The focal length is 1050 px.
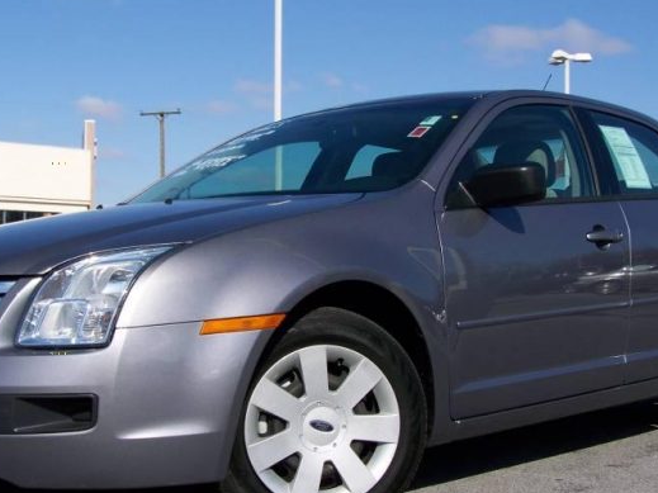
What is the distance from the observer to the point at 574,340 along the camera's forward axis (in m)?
4.38

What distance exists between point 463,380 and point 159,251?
132 cm

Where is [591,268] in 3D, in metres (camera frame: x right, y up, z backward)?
(1.11, -0.09, -4.46)

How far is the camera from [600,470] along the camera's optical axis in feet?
14.9

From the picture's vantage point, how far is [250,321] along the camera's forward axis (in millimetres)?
3283

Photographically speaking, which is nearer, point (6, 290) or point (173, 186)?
point (6, 290)

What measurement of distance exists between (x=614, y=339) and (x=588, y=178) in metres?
0.73

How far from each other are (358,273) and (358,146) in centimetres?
105

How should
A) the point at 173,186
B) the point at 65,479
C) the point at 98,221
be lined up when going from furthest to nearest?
the point at 173,186 → the point at 98,221 → the point at 65,479

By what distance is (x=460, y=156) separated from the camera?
419cm

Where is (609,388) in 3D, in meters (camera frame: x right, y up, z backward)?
(1.23, -0.62, -4.61)

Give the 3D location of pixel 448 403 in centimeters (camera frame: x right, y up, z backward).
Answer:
(44, -58, -388)

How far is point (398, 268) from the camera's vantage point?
3.72 meters

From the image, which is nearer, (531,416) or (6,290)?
(6,290)

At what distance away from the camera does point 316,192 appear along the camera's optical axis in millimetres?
4106

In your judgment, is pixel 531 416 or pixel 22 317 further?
pixel 531 416

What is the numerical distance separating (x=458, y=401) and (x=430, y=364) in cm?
22

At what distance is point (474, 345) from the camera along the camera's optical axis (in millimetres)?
3957

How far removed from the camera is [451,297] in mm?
3872

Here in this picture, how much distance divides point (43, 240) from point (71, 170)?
40.8m

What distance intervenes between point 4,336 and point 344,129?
6.65ft

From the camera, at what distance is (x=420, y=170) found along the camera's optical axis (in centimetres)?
407

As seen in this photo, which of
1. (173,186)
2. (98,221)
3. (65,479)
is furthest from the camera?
(173,186)
